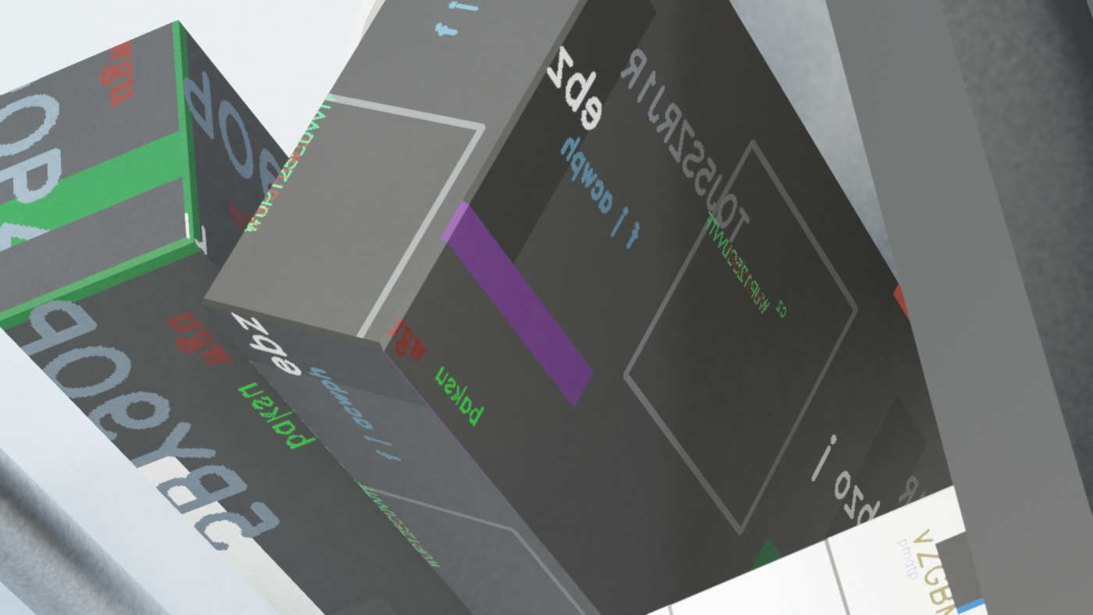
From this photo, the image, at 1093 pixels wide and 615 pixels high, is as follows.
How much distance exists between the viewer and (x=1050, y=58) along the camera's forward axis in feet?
1.774

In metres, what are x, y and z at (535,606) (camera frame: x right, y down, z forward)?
(-0.002, 0.049, 0.545)

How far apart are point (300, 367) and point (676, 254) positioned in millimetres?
68

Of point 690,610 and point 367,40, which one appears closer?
point 690,610

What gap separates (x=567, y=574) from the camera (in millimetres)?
523

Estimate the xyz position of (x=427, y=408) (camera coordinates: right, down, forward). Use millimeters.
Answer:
(-18, 15, 488)

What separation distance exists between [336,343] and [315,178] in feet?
0.102

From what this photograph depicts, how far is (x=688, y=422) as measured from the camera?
21.34 inches

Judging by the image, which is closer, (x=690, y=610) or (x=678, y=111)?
(x=690, y=610)

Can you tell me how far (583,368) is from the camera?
0.516 m

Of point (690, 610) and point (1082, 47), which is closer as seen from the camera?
point (690, 610)

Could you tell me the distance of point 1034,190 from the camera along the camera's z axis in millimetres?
431

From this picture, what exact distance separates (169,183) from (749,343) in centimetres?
10.5

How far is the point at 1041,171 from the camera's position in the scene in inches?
17.78

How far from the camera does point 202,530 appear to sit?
554 millimetres

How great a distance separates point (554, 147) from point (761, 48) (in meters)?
0.235

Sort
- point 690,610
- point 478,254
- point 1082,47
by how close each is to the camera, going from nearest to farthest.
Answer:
point 690,610, point 478,254, point 1082,47

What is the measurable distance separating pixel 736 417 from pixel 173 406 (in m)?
0.095

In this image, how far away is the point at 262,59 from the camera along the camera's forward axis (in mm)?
794

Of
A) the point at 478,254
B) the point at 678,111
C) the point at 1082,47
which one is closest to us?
the point at 478,254

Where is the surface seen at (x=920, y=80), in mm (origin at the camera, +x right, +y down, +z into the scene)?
(46, -28, 402)

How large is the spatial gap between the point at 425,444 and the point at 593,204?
0.045 metres

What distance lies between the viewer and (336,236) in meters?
0.491
